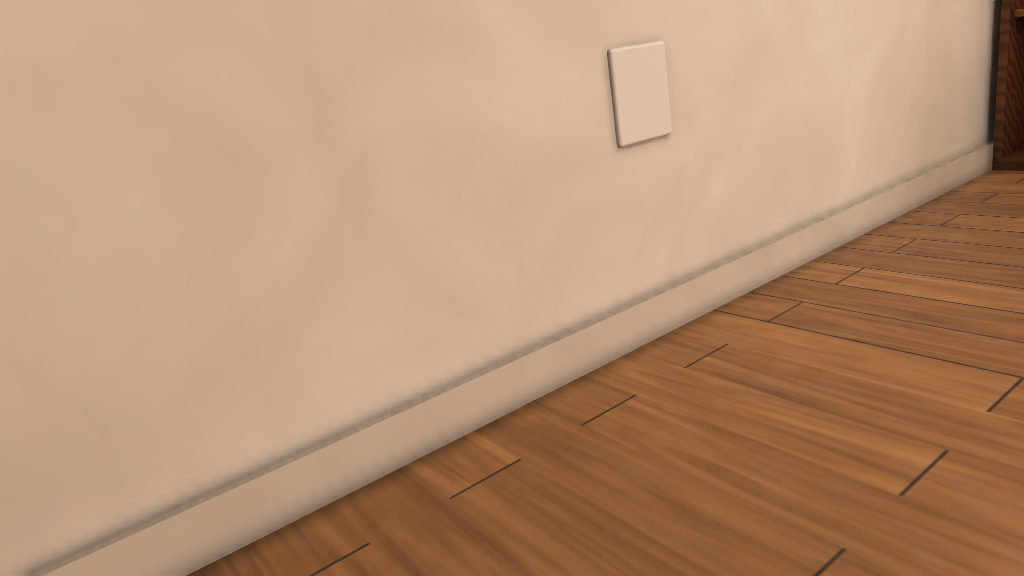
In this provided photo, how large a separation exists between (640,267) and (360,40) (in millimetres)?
703

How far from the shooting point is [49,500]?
82.0 centimetres

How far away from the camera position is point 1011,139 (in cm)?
228.4

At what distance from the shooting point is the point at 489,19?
107.7cm

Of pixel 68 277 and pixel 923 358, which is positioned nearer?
pixel 68 277

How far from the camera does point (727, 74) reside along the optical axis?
1.44 meters

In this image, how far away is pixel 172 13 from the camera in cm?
81.7

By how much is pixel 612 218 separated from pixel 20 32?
936 millimetres

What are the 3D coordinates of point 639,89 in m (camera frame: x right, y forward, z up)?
(0.241, 1.282, 0.375)

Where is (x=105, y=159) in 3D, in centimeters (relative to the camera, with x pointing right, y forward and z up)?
(-48.0, 80.0, 15.2)

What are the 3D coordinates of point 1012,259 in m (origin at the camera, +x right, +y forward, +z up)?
(1.116, 1.511, 0.064)

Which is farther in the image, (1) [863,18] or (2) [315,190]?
(1) [863,18]

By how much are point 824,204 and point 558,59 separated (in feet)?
3.10

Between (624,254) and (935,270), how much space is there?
2.460 feet

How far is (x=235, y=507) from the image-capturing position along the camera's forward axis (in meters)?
0.94

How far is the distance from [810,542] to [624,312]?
2.021 ft

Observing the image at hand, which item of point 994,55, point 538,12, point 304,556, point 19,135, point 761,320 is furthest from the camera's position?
point 994,55

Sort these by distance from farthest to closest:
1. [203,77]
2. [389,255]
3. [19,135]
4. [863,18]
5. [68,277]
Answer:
[863,18], [389,255], [203,77], [68,277], [19,135]

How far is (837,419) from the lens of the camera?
3.348 feet

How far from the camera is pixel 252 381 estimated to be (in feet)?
3.10

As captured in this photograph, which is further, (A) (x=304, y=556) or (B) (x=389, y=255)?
(B) (x=389, y=255)

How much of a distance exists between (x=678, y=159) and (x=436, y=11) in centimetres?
60.7

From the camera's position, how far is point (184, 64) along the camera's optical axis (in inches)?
32.80
